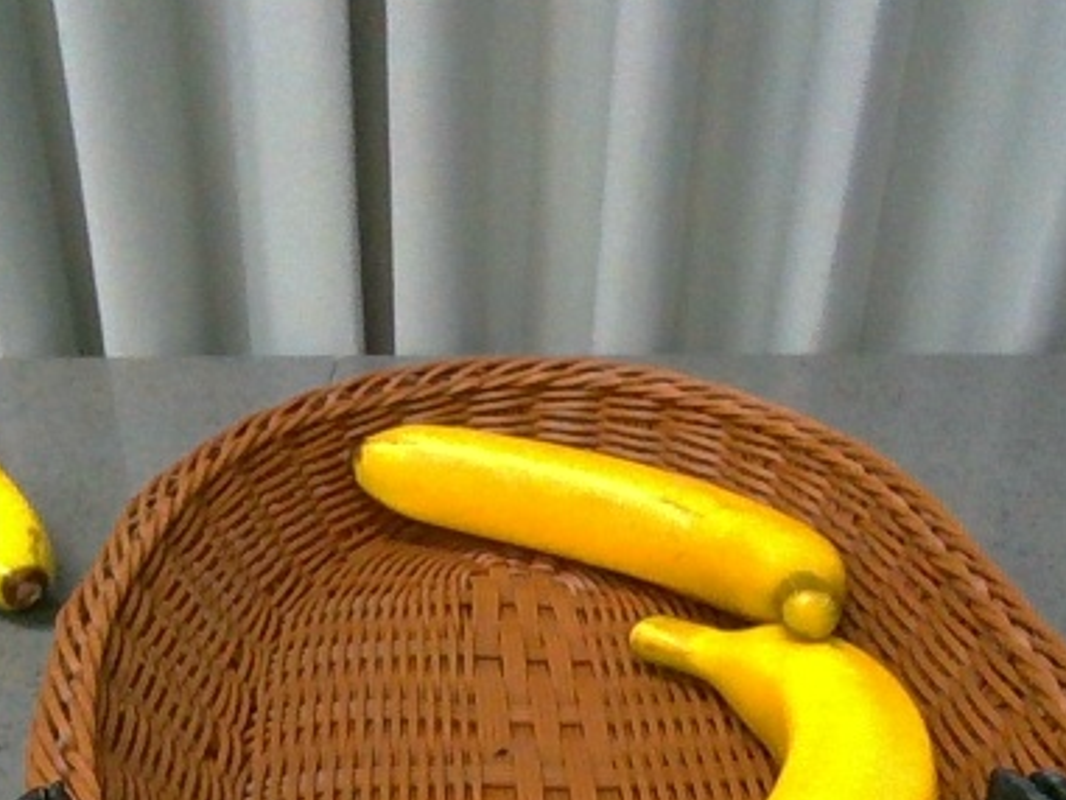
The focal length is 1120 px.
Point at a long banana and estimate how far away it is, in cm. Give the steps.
Pixel: (644, 521)
Opposite edges: (363, 440), (843, 585)
Size in pixels = sqrt((843 - 363)**2 + (585 - 440)**2) = 501 px
Real size ~ 17.5 cm
Distance = focal length * real size / size in pixels = 1120 * 17.5 / 501 = 39.1 cm
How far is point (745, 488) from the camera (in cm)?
40.7
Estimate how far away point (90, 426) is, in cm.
57.2
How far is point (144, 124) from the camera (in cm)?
60.2
